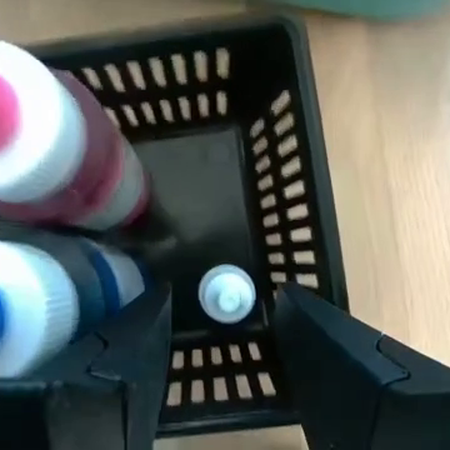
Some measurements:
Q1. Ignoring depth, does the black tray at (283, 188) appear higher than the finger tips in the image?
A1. yes

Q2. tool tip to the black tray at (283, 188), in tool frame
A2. right by 2.1 cm / up by 2.3 cm / forward by 3.0 cm

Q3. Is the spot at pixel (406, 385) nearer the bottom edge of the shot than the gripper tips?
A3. yes

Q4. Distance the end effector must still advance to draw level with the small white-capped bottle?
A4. 0.8 cm

